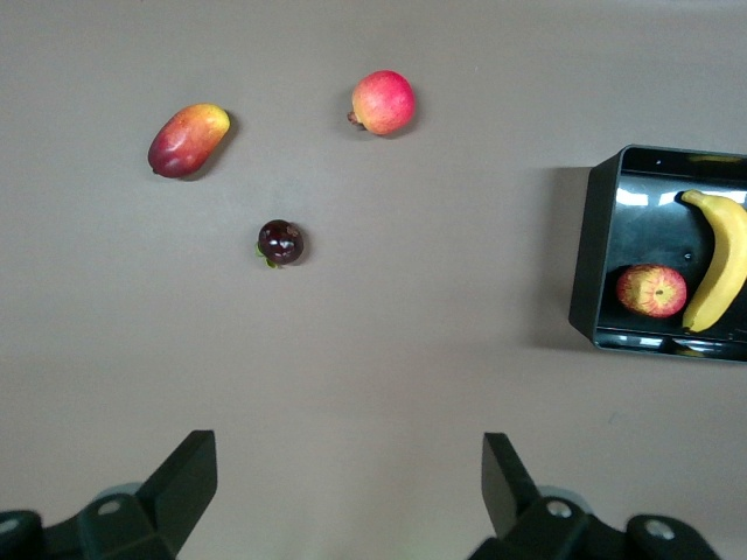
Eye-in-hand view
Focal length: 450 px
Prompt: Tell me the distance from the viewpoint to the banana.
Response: About 0.585 meters.

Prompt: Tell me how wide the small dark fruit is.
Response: The small dark fruit: about 0.063 meters.

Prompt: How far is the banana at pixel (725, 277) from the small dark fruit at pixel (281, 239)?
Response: It's about 0.581 meters.

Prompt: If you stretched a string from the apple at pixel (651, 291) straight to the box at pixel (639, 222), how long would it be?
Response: I'd say 0.110 meters.

